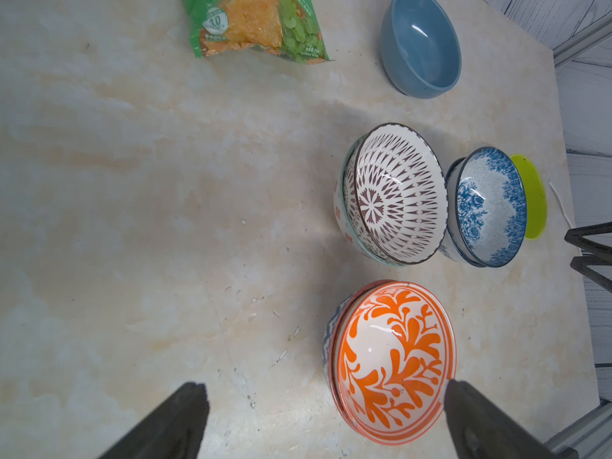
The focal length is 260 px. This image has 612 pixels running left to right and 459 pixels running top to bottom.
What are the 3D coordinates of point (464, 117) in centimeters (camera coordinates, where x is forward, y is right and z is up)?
(39.4, 24.5, 16.1)

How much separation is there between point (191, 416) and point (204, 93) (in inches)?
8.78

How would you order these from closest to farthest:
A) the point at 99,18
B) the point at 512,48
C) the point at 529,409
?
the point at 99,18
the point at 529,409
the point at 512,48

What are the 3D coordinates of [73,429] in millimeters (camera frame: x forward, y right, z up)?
(161, -145, -117)

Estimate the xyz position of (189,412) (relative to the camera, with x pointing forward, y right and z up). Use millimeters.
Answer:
(85, -39, -57)

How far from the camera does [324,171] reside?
0.27 metres

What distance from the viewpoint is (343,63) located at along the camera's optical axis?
298 millimetres

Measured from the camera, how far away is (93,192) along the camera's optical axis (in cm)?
18.4

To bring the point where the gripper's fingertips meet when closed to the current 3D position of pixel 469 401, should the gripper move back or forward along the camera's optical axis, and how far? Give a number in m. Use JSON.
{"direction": "back", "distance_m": 0.026}

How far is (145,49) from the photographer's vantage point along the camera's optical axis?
211mm

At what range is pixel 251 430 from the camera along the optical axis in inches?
7.98

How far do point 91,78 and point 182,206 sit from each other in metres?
0.10

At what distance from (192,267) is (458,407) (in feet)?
0.62

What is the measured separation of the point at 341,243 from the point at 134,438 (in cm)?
21.7

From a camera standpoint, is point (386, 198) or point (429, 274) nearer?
point (386, 198)

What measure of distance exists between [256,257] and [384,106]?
0.24 m

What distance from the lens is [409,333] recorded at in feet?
0.78

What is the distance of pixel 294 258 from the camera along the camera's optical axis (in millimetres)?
239

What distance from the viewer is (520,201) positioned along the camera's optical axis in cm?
28.0

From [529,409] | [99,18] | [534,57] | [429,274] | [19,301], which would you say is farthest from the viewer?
[534,57]

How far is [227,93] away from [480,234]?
12.00 inches

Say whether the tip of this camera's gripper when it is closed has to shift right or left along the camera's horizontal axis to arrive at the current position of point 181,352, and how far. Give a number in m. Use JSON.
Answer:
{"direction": "left", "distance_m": 0.095}

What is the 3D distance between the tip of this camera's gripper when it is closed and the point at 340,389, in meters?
0.10

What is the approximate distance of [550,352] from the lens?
414 millimetres

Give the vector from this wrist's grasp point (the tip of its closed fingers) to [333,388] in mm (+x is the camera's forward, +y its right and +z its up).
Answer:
(86, 16, -53)

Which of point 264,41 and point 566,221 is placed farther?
point 566,221
